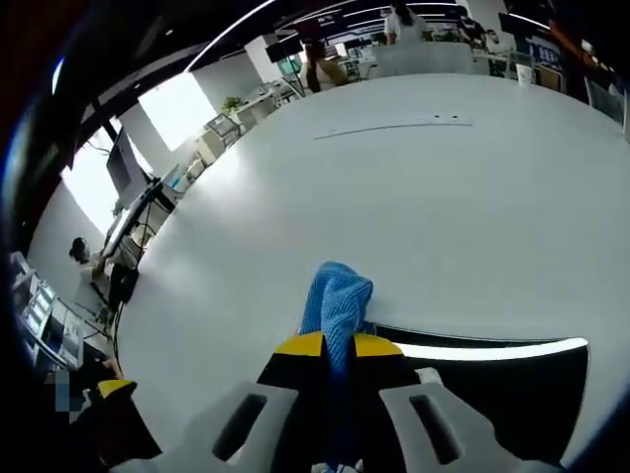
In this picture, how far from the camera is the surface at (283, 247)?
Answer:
21.8 centimeters.
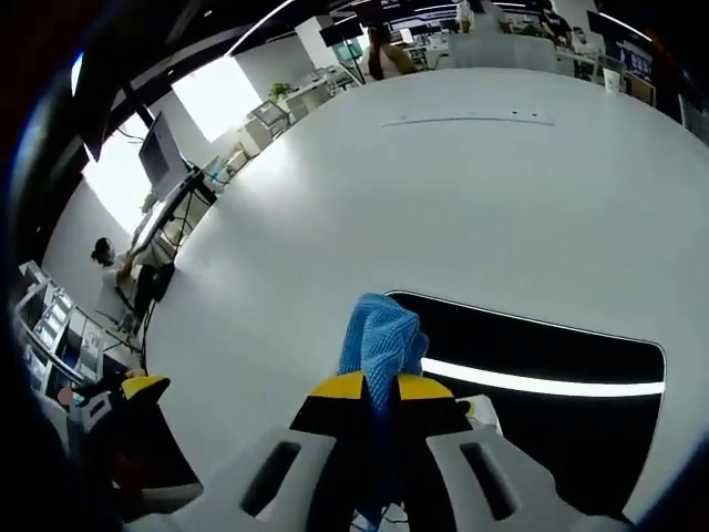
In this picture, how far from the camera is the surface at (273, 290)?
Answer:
21.7 centimeters.
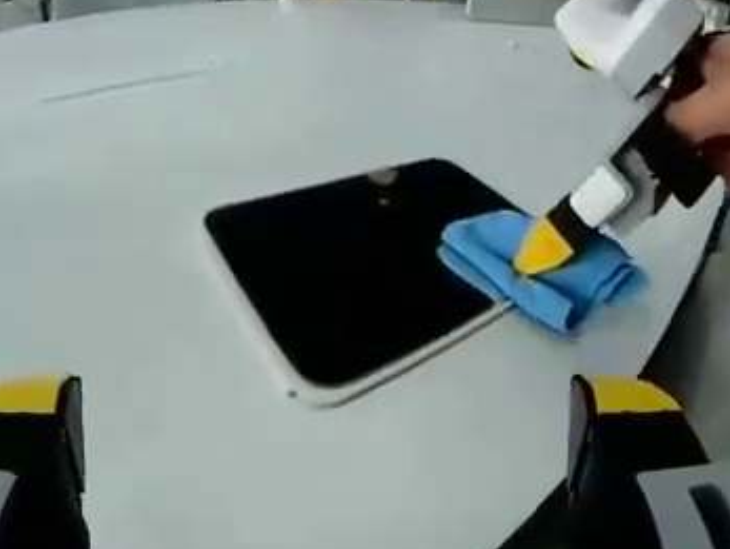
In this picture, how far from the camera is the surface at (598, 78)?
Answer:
87.7 centimeters.
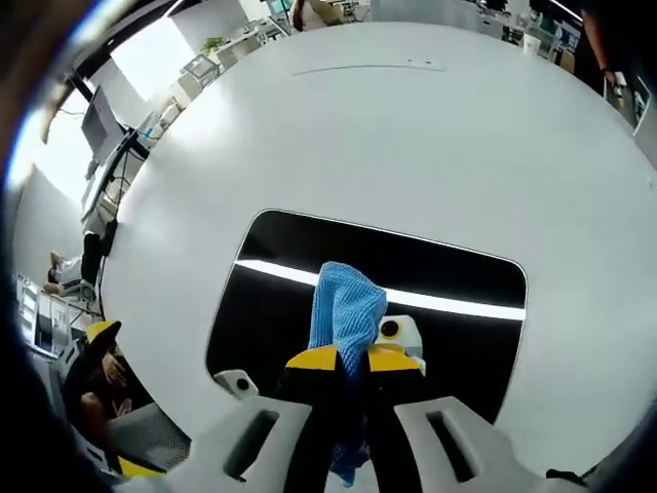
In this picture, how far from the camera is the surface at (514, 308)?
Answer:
11.1 centimeters.
